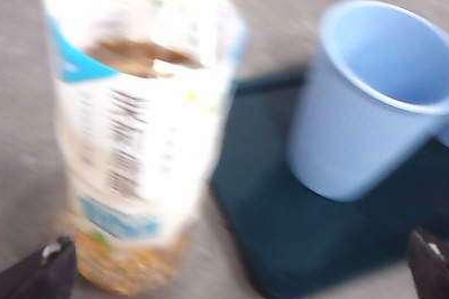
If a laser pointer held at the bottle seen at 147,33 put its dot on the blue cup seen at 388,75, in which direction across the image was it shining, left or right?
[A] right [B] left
A
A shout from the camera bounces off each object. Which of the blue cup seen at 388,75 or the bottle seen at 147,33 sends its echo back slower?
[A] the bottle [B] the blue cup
B
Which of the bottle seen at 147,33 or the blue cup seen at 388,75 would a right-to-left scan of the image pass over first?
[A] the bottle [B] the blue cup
B
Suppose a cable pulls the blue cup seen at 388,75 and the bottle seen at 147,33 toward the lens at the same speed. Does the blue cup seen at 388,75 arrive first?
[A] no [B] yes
A
